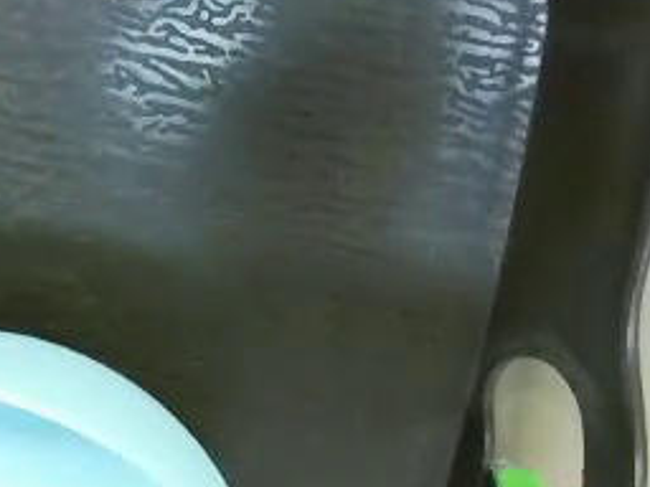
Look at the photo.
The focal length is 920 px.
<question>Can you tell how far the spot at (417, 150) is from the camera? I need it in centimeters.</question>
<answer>Somewhere near 17.4 cm.</answer>
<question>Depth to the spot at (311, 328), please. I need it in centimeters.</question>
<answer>18.6 cm from the camera.</answer>
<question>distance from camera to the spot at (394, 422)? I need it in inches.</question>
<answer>Estimated at 7.6 in.</answer>
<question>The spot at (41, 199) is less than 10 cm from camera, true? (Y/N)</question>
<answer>N</answer>
